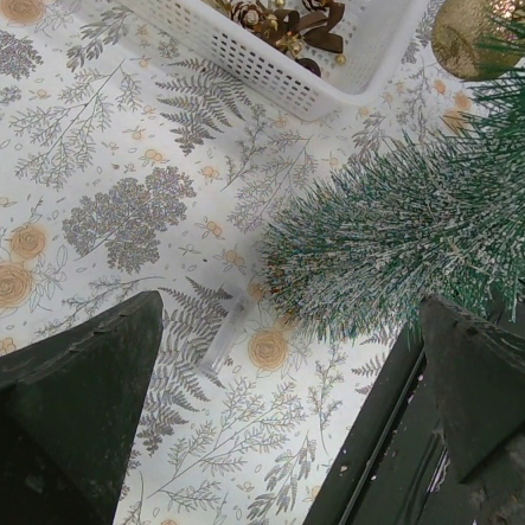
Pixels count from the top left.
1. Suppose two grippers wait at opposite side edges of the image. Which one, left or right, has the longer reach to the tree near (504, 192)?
left
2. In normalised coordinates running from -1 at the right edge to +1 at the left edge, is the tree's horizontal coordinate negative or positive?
negative
